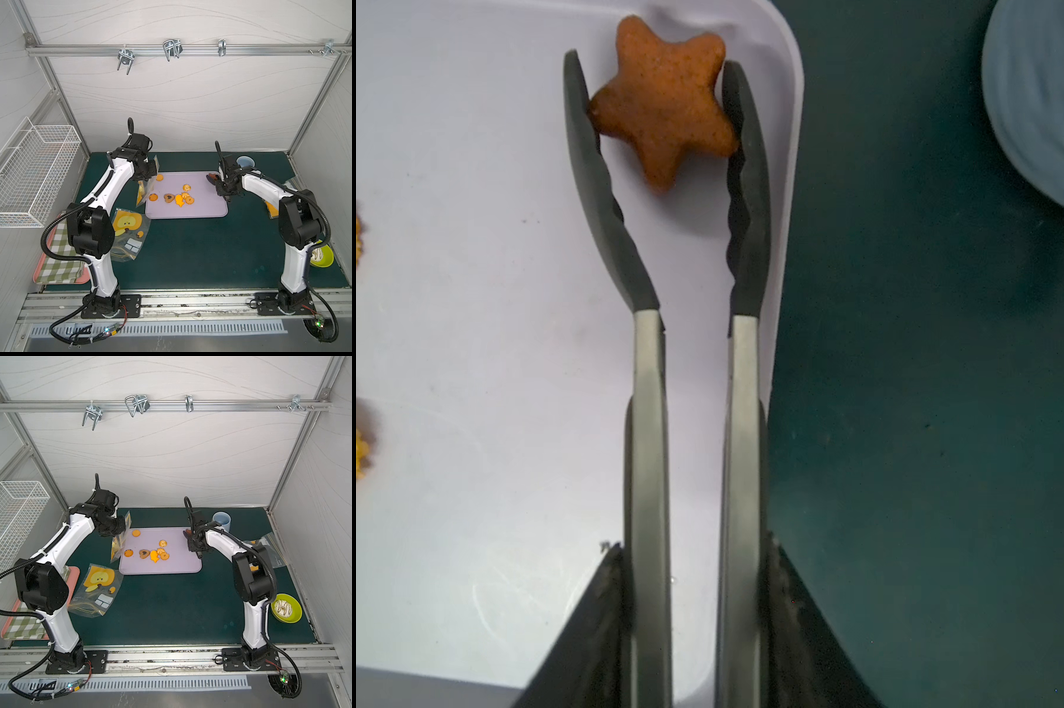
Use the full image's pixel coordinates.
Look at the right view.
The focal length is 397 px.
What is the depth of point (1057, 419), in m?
0.15
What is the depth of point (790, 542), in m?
0.16
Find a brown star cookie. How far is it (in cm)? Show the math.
Location: (663, 103)
Endpoints: (596, 92), (731, 122)
Span in the image = sqrt((731 - 596)^2 + (122 - 92)^2) = 138 px
Physical span: about 4.6 cm
Depth = focal length * physical span / span in the image = 397 * 4.6 / 138 = 13.2 cm
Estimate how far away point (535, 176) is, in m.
0.16
